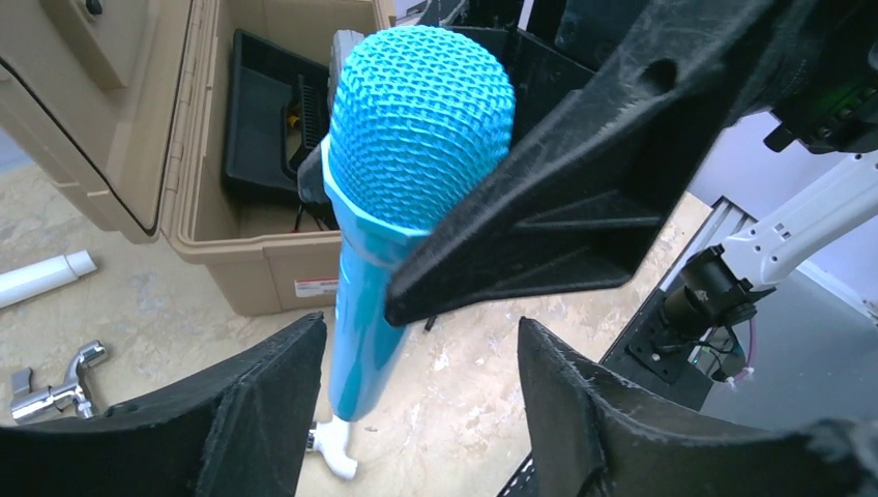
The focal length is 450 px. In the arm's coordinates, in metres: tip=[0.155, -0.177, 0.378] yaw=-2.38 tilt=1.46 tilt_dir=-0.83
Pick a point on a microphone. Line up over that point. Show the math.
Microphone: pixel (415, 142)
Where the gripper would land: (421, 325)
Gap right in the picture: about -0.010 m
Gap up in the picture: about 0.005 m
Picture right, in the arm's axes = (cos(yaw), sin(yaw)) = (cos(-2.38), sin(-2.38)) = (-0.724, -0.690)
Picture up, in the arm's axes = (-sin(yaw), cos(yaw)) = (0.690, -0.724)
Move = gap right * picture right + gap up * picture up = -0.010 * (-0.724, -0.690) + 0.005 * (0.690, -0.724) = (0.011, 0.003) m
Goal = tip + move = (0.155, -0.177) + (0.011, 0.003) = (0.166, -0.174) m
Distance to move = sqrt(0.011^2 + 0.003^2) = 0.011 m
Lined up already (within 0.02 m)? 0.011 < 0.02, so yes
